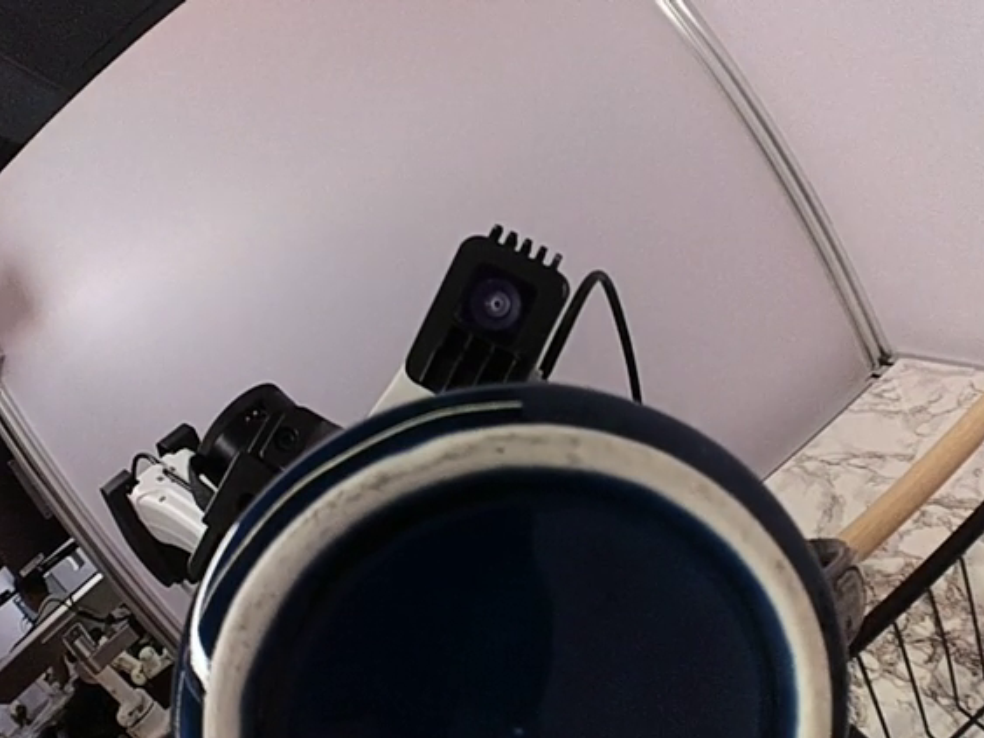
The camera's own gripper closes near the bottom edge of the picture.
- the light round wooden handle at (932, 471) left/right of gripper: right
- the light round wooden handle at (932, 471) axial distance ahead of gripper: 139 mm
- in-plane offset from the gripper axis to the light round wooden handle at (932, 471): 215 mm to the right; 40 mm down
